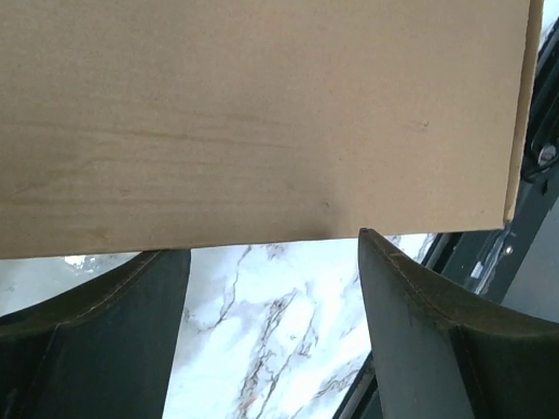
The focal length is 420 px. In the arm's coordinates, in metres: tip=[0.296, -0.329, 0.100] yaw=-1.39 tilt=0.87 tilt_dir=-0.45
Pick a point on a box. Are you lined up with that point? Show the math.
Box: at (235, 71)
Where the gripper would land if it went straight down: (274, 237)
Gap right in the picture ~ -0.013 m
Gap up in the picture ~ 0.055 m
Picture right, in the arm's axes = (cos(yaw), sin(yaw)) = (cos(-1.39), sin(-1.39)) = (0.180, -0.984)
Picture up, in the arm's axes = (-sin(yaw), cos(yaw)) = (0.984, 0.180)
Move = gap right * picture right + gap up * picture up = -0.013 * (0.180, -0.984) + 0.055 * (0.984, 0.180) = (0.052, 0.023) m
Target = tip + move = (0.296, -0.329) + (0.052, 0.023) = (0.348, -0.306) m
Distance to move = sqrt(0.052**2 + 0.023**2) = 0.057 m
Lined up (within 0.02 m)? 0.057 >= 0.02, so no
